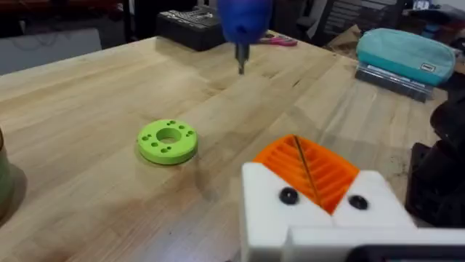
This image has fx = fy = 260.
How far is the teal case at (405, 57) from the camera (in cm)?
69.3
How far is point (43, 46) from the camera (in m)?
1.290
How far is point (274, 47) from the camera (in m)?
0.846
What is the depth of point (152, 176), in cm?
36.0
